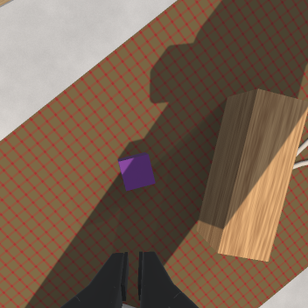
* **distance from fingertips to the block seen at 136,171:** 11.8 centimeters
